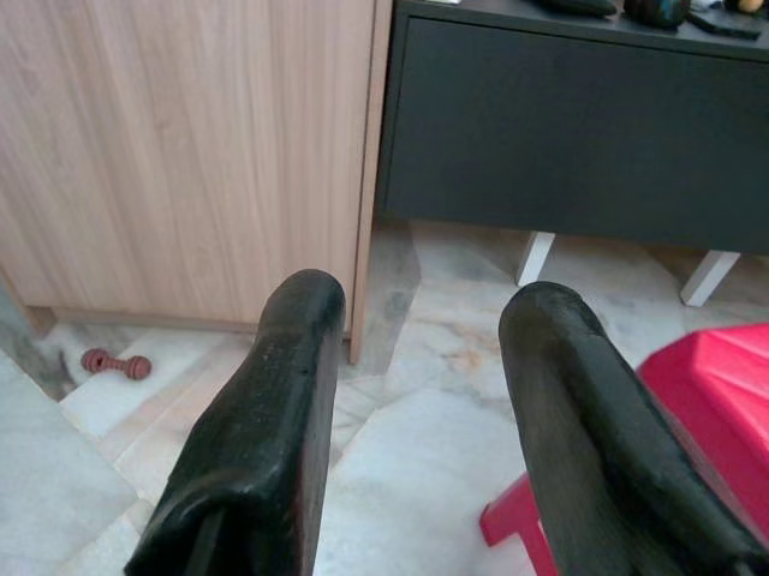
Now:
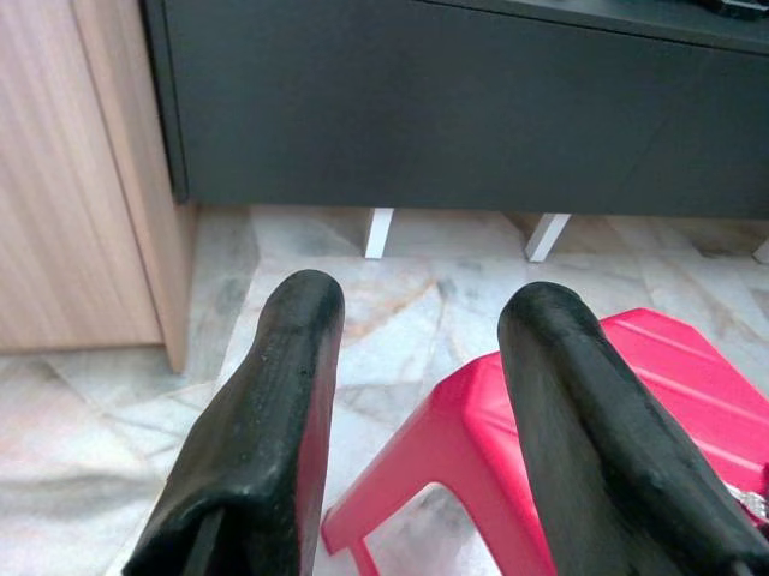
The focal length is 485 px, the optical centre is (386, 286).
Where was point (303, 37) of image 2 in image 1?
[508, 75]
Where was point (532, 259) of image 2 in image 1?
[689, 303]
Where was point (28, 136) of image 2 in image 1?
[309, 140]
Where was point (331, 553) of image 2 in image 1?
[491, 543]
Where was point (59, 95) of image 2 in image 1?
[341, 109]
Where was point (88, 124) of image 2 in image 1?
[353, 132]
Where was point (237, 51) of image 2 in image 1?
[451, 86]
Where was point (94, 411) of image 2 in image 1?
hidden
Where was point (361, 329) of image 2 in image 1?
hidden
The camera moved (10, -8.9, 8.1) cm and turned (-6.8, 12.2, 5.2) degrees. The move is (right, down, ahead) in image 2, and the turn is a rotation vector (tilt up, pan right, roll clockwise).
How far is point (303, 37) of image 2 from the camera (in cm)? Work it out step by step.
In image 1: (508, 75)
Lens distortion: small
Without the rotation = (508, 75) rotated by (6.8, -12.2, -5.2) degrees = (384, 3)
Parallax in x = 384 − 303 = 81 px
Pixels from centre = 384 − 386 = -2 px
Depth = (focal length × move right − pixels from centre × move ahead) / parallax = (485 × 10 − (-2) × 8.1) / 81 = (4850 − (-16.2)) / 81 = 4866.2 / 81 = 60.1 cm
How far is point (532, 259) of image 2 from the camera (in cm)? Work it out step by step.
In image 1: (689, 303)
Lens distortion: small
Without the rotation = (689, 303) rotated by (6.8, -12.2, -5.2) degrees = (560, 226)
Parallax in y = 226 − 259 = -33 px
Pixels from centre = 226 − 286 = -60 px
Depth = (focal length × move down − pixels from centre × move ahead) / parallax = (485 × (-8.9) − (-60) × 8.1) / (-33) = (-4316.5 − (-486)) / (-33) = -3830.5 / (-33) = 116.1 cm
